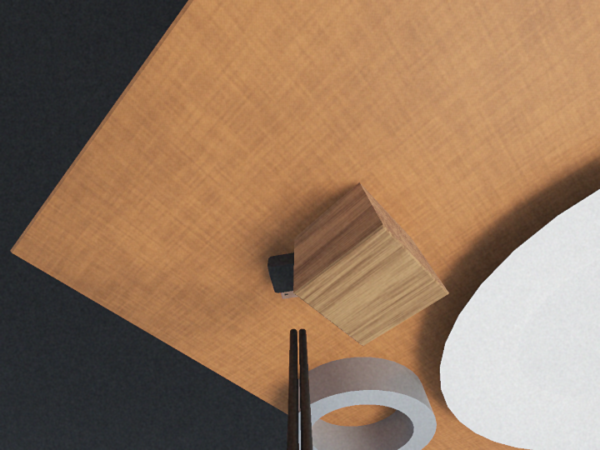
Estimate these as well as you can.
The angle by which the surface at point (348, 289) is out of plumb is 90 degrees.
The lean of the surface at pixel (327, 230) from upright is 0 degrees.
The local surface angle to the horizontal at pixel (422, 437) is 0 degrees.
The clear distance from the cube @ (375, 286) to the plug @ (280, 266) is 5 millimetres.
